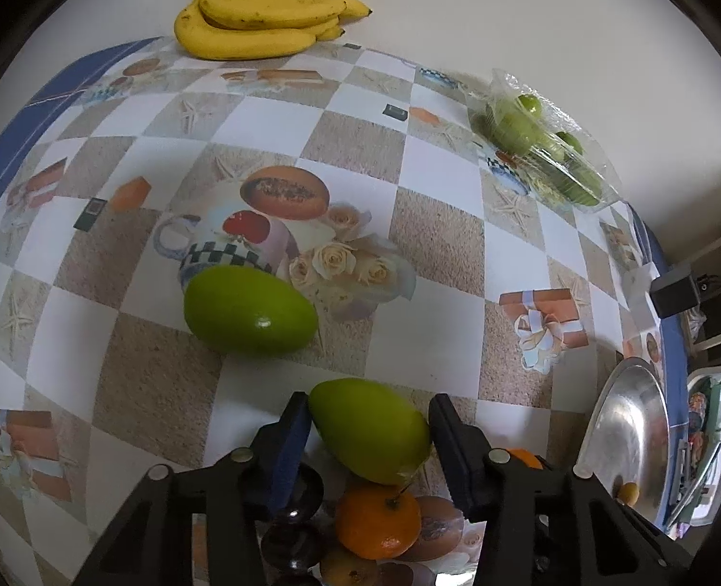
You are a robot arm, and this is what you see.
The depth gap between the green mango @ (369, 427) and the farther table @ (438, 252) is 3 in.
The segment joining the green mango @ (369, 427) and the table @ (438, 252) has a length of 5 in.
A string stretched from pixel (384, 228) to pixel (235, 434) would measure 5 in.
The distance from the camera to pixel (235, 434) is 4 in.
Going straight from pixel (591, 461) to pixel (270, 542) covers 9 in.
